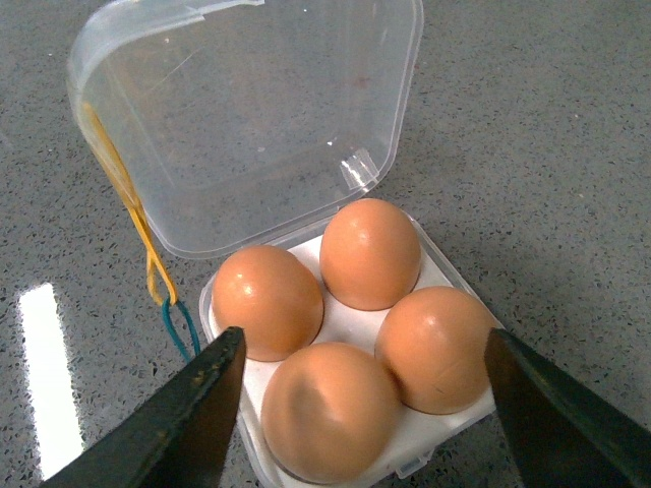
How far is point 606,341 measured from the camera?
181 mm

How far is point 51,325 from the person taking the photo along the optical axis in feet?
0.66

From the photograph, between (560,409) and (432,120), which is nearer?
(560,409)

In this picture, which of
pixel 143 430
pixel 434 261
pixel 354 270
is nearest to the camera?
pixel 143 430

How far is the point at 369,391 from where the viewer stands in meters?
0.12

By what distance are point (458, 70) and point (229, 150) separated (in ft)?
0.64

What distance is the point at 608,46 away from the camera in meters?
0.33

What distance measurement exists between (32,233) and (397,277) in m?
0.22

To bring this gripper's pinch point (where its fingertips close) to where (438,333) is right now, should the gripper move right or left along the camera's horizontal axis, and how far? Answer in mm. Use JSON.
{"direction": "right", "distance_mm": 27}

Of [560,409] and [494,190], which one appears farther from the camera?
[494,190]

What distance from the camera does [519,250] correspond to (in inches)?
8.39

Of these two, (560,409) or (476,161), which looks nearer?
(560,409)

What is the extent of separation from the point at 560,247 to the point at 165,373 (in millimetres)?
207

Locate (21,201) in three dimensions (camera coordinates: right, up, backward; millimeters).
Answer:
(-192, 30, -253)

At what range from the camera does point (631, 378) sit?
17.1cm

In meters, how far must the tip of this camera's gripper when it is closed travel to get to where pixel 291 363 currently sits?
0.03

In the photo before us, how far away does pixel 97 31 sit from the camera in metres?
0.09

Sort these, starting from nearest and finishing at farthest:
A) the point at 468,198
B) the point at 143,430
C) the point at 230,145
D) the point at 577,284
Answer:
the point at 143,430, the point at 577,284, the point at 468,198, the point at 230,145

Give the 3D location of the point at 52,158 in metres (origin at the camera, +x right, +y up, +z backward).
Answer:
(-0.189, 0.063, -0.277)

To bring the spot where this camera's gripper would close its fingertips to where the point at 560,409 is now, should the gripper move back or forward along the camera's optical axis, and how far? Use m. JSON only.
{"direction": "back", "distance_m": 0.029}

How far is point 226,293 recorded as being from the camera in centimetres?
14.2

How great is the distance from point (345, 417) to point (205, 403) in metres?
0.05

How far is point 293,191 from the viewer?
24.6 centimetres

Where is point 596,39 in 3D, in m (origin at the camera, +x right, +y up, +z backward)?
(0.226, 0.176, -0.335)

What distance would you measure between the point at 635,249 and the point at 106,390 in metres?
0.27

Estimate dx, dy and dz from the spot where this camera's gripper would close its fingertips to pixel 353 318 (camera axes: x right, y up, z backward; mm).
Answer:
(3, -5, -60)

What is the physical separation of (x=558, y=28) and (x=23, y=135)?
0.44m
